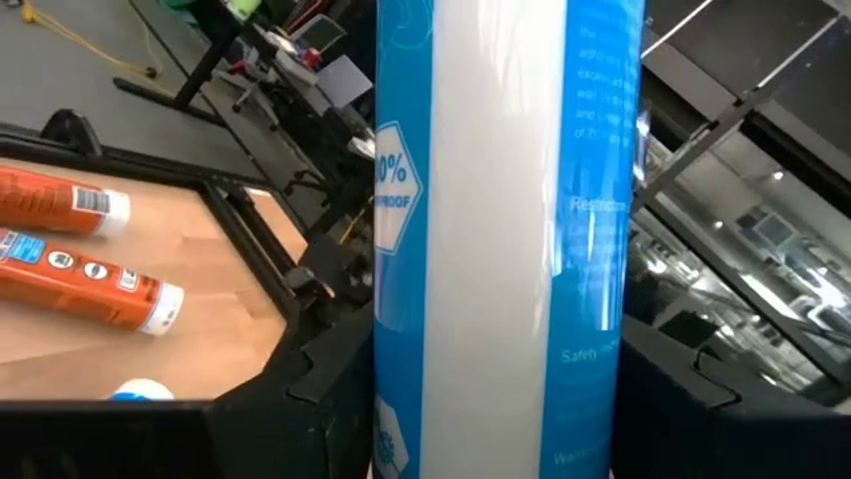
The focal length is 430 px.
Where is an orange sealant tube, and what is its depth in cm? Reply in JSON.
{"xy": [55, 278], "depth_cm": 33.7}
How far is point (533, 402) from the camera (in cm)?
6.4
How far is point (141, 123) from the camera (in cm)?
246.4
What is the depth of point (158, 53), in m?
3.36
